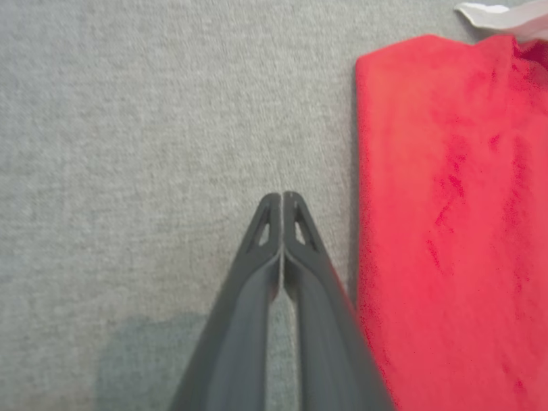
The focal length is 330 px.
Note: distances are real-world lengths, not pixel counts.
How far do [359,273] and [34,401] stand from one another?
0.358ft

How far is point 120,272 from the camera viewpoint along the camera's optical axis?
108mm

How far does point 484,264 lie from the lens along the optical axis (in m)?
0.14

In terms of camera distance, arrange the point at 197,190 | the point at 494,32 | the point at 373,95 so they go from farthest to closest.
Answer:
the point at 494,32
the point at 373,95
the point at 197,190

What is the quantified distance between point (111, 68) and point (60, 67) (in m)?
0.02

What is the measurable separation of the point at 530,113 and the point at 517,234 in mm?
67

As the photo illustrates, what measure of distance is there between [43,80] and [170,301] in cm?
9.7

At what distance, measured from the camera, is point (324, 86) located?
15.3 cm

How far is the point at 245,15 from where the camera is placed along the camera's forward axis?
0.515ft

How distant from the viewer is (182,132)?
0.13 metres

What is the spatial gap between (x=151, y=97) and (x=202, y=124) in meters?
0.02

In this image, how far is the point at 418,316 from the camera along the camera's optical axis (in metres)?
0.12

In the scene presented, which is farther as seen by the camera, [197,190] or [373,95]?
[373,95]

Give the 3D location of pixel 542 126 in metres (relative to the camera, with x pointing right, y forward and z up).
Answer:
(0.133, 0.158, 0.039)

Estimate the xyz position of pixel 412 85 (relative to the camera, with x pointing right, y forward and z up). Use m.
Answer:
(0.065, 0.150, 0.056)

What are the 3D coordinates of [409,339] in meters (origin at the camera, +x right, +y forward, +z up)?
(0.049, 0.121, -0.048)

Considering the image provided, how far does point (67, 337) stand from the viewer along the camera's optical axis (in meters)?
0.10

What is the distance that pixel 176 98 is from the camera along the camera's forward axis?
132 mm

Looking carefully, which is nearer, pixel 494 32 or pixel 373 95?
pixel 373 95

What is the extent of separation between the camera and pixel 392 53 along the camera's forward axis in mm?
153

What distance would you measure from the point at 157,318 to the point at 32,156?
71mm

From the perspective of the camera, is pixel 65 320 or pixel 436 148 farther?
pixel 436 148

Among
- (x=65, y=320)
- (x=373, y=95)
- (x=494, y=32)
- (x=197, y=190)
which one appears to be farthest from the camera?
(x=494, y=32)
